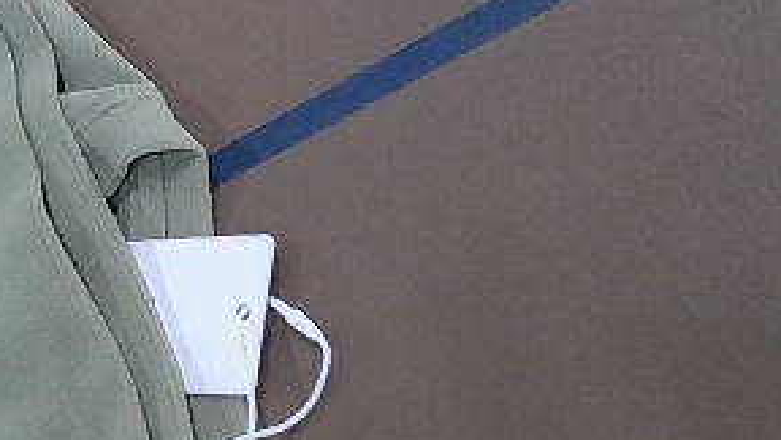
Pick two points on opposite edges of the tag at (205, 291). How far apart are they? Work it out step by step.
Physical size ≈ 4.0 cm
Endpoints: (203, 237), (209, 391)
Apparent size = √((209 - 203)² + (391 - 237)²) = 154 px
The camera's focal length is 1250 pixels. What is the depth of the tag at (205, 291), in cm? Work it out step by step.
Depth = focal length · physical size / apparent size = 1250 · 4.0 / 154 = 32.5 cm
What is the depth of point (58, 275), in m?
0.33
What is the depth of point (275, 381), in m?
0.30
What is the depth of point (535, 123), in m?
0.28
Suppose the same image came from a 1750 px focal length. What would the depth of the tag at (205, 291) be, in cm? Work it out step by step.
Depth = focal length · physical size / apparent size = 1750 · 4.0 / 154 = 45.5 cm
